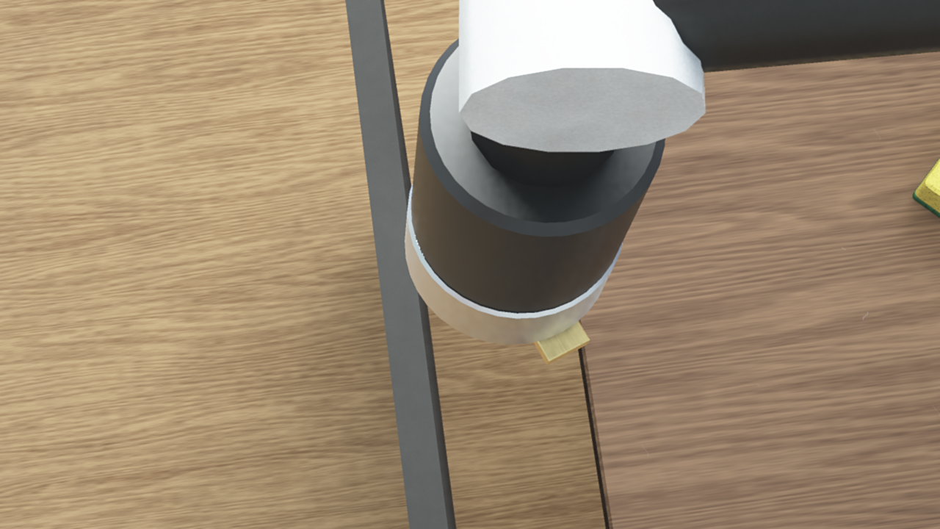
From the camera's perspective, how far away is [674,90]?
1.083 feet

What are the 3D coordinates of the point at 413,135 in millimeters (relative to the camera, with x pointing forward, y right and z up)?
(1664, -65, 148)

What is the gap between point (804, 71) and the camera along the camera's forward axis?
37.89 inches

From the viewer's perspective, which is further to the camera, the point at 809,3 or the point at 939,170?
the point at 939,170

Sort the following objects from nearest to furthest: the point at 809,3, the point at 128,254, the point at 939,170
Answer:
the point at 809,3 → the point at 939,170 → the point at 128,254

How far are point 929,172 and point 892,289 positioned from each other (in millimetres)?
82

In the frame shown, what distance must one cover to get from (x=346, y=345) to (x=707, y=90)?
0.737 m

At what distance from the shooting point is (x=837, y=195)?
3.087ft

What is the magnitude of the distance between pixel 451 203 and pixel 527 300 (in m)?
0.060

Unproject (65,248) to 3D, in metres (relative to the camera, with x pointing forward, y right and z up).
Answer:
(1.632, -0.456, 0.018)

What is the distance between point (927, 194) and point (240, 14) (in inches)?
39.18

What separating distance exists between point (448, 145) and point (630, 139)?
0.223ft

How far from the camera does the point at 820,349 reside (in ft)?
3.005

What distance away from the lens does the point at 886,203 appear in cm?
94.0

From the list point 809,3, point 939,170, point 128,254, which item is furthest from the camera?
point 128,254

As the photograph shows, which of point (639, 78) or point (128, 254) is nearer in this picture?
point (639, 78)

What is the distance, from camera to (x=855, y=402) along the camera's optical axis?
90.8cm

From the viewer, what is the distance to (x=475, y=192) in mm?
408

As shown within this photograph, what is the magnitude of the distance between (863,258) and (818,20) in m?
0.641

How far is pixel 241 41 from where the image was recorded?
169.3 cm

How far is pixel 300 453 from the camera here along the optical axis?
1574 millimetres

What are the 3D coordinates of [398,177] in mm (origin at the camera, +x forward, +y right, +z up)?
(805, -40, 48)

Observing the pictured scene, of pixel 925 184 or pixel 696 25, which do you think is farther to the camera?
pixel 925 184
